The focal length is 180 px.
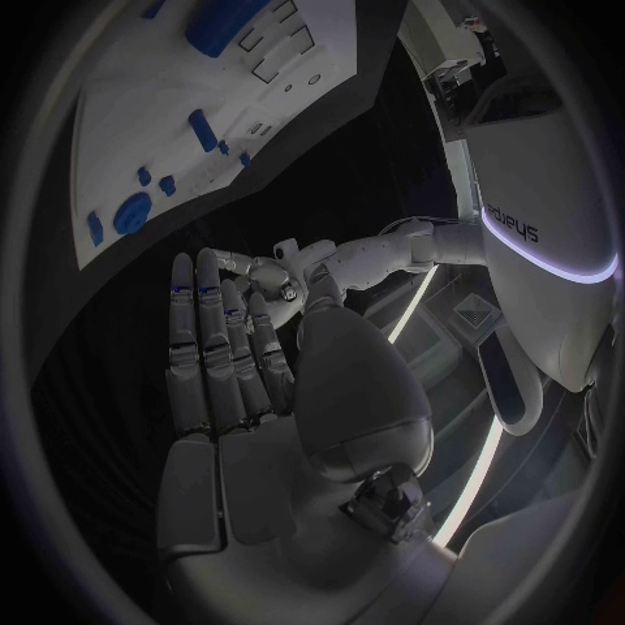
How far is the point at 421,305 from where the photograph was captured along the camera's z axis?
8.637ft

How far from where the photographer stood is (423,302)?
2658 mm

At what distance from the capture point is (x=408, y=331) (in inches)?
95.68

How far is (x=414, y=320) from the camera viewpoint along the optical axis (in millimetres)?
2495

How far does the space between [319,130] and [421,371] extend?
2392 millimetres

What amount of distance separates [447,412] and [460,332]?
3.320 ft

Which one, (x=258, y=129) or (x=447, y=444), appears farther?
(x=447, y=444)

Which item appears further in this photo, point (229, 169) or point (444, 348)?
point (444, 348)

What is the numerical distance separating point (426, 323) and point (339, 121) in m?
2.668

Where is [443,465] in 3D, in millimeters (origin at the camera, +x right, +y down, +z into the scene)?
(1457, 1322, 1261)

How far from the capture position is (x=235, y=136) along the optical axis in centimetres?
21.2

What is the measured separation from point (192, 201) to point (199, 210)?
0.303 ft

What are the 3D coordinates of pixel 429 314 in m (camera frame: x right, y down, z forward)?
(1.980, 0.042, 2.459)

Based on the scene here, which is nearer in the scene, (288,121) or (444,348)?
(288,121)

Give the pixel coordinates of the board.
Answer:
[169,119]

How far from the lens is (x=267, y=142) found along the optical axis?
13.40 inches

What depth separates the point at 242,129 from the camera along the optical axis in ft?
0.686

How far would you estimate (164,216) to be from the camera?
0.266 m
